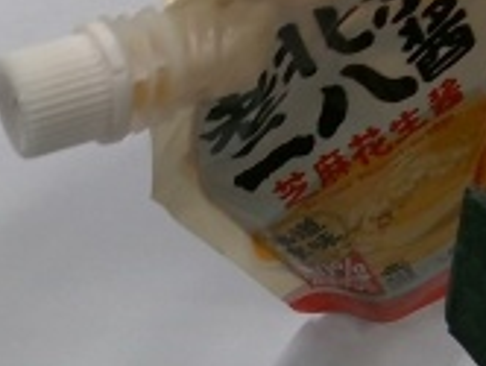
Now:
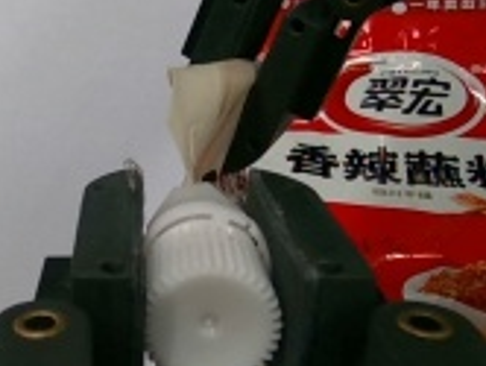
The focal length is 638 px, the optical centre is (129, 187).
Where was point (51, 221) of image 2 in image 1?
hidden
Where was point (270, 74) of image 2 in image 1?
moved
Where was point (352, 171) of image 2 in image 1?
out of view
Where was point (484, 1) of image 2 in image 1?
out of view
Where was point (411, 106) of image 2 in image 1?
out of view
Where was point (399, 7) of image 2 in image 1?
out of view
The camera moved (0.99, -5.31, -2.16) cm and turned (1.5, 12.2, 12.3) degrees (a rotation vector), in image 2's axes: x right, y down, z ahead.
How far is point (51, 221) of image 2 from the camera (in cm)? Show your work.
Match in image 1: hidden, so can't triangulate
Depth by eye ≈ 33.0 cm
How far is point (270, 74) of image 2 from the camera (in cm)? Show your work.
Match in image 1: it moved, so can't triangulate
Depth by eye ≈ 13.5 cm
